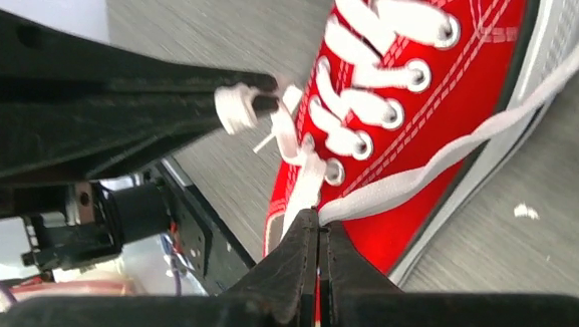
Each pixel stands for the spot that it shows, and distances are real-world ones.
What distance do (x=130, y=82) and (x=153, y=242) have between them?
510 mm

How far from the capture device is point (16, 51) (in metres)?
0.130

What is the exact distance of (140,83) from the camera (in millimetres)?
148

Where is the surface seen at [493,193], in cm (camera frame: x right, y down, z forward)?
(8.5, 1.2, 17.4)

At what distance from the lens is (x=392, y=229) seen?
167 mm

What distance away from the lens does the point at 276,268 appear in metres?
0.092

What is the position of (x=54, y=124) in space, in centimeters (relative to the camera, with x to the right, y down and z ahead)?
(-6.9, -1.1, 13.4)

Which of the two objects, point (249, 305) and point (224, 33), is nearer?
point (249, 305)

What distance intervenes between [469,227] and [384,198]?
85mm

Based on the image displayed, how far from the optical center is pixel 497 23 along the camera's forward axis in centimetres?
12.2

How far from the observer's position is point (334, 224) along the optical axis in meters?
0.123

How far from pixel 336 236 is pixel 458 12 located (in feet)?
0.250

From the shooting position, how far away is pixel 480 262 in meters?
0.187

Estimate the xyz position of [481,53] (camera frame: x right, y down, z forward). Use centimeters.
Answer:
(5.8, -3.3, 12.7)

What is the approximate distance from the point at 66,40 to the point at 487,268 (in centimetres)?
18.3

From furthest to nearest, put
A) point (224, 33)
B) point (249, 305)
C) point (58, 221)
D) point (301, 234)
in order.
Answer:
point (224, 33) → point (58, 221) → point (301, 234) → point (249, 305)

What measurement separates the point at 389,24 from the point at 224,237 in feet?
1.049

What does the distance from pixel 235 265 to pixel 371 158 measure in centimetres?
28.9

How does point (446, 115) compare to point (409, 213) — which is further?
point (409, 213)

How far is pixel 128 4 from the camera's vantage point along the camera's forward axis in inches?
20.03

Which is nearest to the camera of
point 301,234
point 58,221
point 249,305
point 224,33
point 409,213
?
point 249,305

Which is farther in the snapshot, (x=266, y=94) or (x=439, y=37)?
(x=266, y=94)

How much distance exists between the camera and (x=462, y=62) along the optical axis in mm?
131
